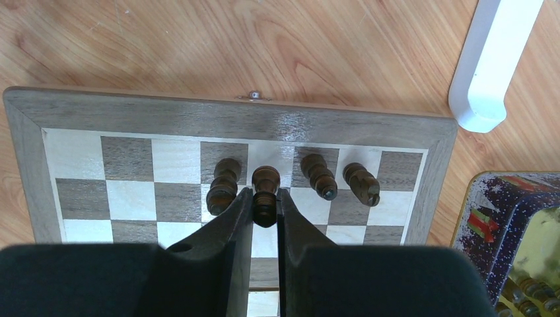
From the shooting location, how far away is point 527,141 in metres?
0.233

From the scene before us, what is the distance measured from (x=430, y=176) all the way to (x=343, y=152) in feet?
0.230

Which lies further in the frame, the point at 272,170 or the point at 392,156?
the point at 392,156

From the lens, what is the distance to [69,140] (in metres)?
0.174

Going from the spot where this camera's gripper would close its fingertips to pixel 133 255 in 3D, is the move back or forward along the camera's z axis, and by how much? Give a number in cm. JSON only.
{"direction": "back", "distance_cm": 11.6}

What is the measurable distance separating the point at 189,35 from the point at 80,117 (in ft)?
0.275

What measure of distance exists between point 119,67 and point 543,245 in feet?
1.291

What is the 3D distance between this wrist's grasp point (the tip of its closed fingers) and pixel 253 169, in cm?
4.6

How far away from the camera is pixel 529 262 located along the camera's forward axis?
27.3cm

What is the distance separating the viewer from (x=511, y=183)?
8.50 inches

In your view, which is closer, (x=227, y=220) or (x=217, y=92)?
(x=227, y=220)

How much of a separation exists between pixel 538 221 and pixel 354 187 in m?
0.210

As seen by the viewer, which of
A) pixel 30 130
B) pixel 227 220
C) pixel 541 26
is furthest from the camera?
pixel 541 26

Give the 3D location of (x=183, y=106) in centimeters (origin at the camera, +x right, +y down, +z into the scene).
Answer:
(-5.8, -3.1, 17.4)

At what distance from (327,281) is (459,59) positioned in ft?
0.754

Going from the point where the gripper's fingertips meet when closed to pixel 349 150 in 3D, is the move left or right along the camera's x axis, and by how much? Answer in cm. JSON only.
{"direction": "right", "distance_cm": 5.5}

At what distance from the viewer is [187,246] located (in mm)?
74

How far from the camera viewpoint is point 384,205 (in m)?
0.211

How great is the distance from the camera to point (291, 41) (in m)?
0.190

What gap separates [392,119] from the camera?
0.621ft

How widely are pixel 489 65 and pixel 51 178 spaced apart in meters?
0.297

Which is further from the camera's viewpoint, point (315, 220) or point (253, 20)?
point (315, 220)

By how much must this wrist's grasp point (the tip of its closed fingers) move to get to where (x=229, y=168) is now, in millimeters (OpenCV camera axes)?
(-24, -12, 31)

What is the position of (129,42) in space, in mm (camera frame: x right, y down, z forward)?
(-96, -74, 181)

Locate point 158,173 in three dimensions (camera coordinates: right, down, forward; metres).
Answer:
(-0.079, 0.011, 0.187)

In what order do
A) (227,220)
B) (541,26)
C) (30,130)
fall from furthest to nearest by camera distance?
(541,26)
(30,130)
(227,220)

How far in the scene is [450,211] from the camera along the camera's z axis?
24.9 cm
